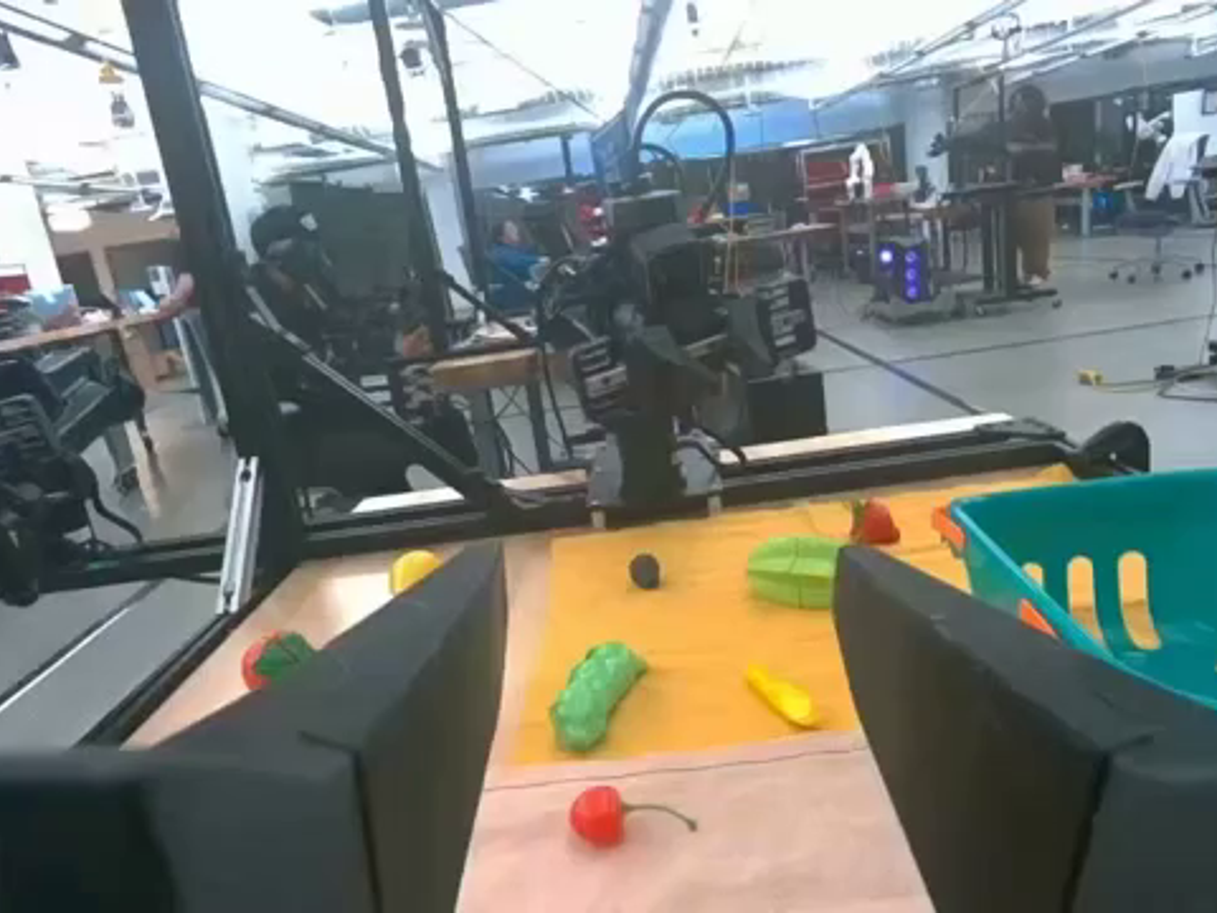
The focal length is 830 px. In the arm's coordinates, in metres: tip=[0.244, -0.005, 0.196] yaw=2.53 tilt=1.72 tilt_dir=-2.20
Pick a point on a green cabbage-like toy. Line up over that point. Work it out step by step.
Green cabbage-like toy: pixel (602, 675)
Spot straight below the gripper: below the picture
Offset right in the picture ≈ -0.039 m
Offset up in the picture ≈ 0.320 m
Picture right, in the arm's axes = (cos(yaw), sin(yaw)) = (cos(2.53), sin(2.53)) = (-0.819, 0.574)
Picture up, in the arm's axes = (-sin(yaw), cos(yaw)) = (-0.574, -0.819)
Move = offset right × picture right + offset up × picture up = -0.039 × (-0.819, 0.574) + 0.320 × (-0.574, -0.819) = (-0.152, -0.284) m
Target = tip + move = (0.244, -0.005) + (-0.152, -0.284) = (0.092, -0.289) m
Distance to move = √((-0.152)² + (-0.284)²) = 0.322 m
Already lined up (within 0.02 m)? 0.322 ≥ 0.02, so no
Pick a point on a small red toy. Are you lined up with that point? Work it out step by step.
Small red toy: pixel (597, 812)
Spot straight below the gripper: below the picture
Offset right in the picture ≈ -0.042 m
Offset up in the picture ≈ 0.217 m
Picture right, in the arm's axes = (cos(yaw), sin(yaw)) = (cos(2.53), sin(2.53)) = (-0.819, 0.574)
Picture up, in the arm's axes = (-sin(yaw), cos(yaw)) = (-0.574, -0.819)
Move = offset right × picture right + offset up × picture up = -0.042 × (-0.819, 0.574) + 0.217 × (-0.574, -0.819) = (-0.090, -0.202) m
Target = tip + move = (0.244, -0.005) + (-0.090, -0.202) = (0.154, -0.207) m
Distance to move = √((-0.090)² + (-0.202)²) = 0.221 m
Lined up (within 0.02 m)? 0.221 ≥ 0.02, so no
